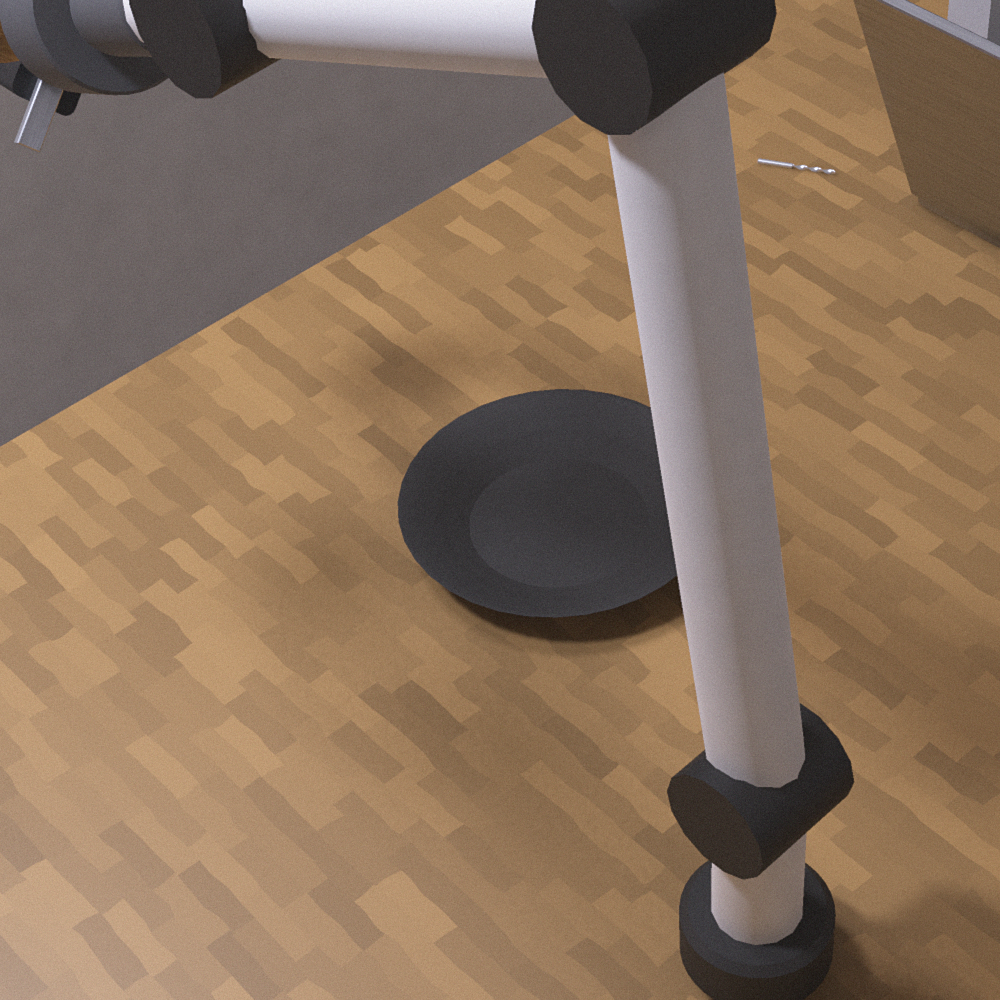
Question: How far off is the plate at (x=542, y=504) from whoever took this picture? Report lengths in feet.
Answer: 4.0 feet

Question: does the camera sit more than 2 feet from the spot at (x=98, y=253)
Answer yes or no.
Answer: Yes

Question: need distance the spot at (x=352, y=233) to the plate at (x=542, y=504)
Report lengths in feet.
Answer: 2.2 feet

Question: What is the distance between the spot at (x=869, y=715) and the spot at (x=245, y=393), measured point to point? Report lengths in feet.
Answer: 1.4 feet

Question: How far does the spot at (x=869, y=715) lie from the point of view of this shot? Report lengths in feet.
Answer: 3.7 feet

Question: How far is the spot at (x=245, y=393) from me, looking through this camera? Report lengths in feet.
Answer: 4.3 feet

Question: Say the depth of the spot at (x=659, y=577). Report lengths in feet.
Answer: 3.8 feet

